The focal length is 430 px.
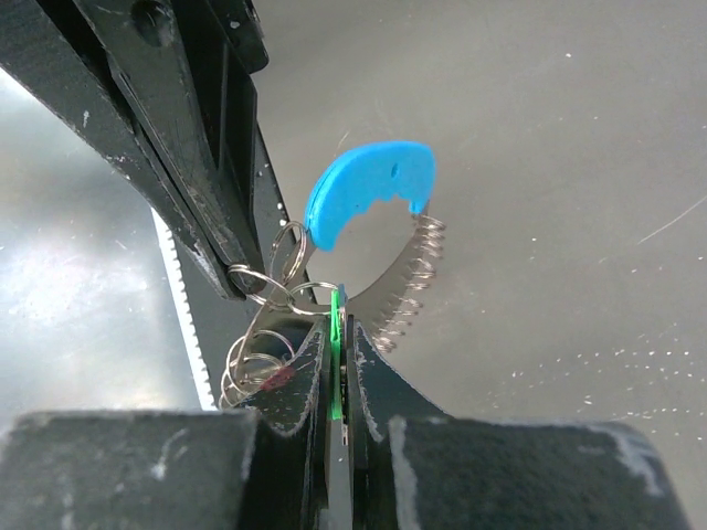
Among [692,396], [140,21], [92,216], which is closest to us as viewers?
[140,21]

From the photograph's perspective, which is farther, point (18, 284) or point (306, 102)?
point (18, 284)

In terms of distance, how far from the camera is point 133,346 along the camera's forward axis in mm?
413

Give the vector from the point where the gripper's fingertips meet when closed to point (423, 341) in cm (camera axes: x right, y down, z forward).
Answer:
(6.3, 4.1, 21.5)

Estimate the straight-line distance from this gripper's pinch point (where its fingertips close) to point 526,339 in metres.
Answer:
0.247

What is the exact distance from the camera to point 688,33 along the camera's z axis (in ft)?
1.181

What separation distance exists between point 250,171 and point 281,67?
0.330m

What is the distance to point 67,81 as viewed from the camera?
0.099 metres

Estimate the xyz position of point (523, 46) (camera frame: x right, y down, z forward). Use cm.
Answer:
(15.3, -20.0, 38.7)

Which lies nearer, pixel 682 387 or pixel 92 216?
pixel 682 387

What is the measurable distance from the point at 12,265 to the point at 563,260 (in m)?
0.545

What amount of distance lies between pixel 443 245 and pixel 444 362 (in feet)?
0.324

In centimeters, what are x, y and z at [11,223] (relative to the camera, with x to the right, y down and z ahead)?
(-37.1, -4.9, 46.5)

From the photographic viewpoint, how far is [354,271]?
38.6 centimetres

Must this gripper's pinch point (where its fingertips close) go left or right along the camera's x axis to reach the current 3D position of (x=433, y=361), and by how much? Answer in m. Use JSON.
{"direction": "right", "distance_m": 0.070}

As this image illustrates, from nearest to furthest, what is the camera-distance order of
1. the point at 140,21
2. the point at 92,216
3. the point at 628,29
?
the point at 140,21 → the point at 628,29 → the point at 92,216

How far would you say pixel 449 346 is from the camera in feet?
1.177

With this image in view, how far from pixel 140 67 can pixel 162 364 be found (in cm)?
35.6

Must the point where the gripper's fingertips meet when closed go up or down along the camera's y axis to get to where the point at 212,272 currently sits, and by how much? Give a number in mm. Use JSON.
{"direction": "up", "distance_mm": 19}

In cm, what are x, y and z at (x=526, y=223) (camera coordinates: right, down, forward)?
(14.5, -3.8, 36.2)

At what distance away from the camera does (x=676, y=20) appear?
0.364 metres

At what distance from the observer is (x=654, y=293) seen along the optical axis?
334mm

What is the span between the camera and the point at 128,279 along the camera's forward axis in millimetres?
425

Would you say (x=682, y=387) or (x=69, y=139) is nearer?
(x=682, y=387)

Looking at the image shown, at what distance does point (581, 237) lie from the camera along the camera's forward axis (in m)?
0.351

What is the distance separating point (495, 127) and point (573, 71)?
0.083m

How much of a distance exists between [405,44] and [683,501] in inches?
17.18
